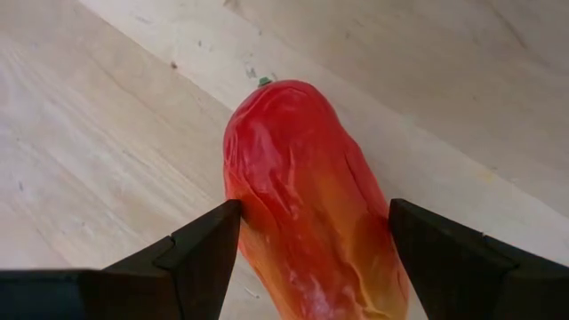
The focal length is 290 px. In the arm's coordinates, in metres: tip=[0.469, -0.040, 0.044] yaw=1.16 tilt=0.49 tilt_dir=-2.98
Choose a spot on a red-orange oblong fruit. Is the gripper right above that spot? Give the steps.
Red-orange oblong fruit: at (316, 247)
Going straight down, the gripper lands at: (314, 209)
Offset right in the image ≈ 0.002 m
Offset up in the image ≈ -0.012 m
Image right, in the arm's axes = (cos(yaw), sin(yaw)) = (cos(1.16), sin(1.16)) = (0.399, 0.917)
Image up, in the arm's axes = (-sin(yaw), cos(yaw)) = (-0.917, 0.399)
Move = offset right · image right + offset up · image up = 0.002 · (0.399, 0.917) + (-0.012) · (-0.917, 0.399) = (0.012, -0.003) m
Target = tip + move = (0.469, -0.040) + (0.012, -0.003) = (0.481, -0.043) m
Distance to move = √(0.012² + (-0.003)²) = 0.012 m
Lined up (within 0.02 m)? 0.012 < 0.02, so yes
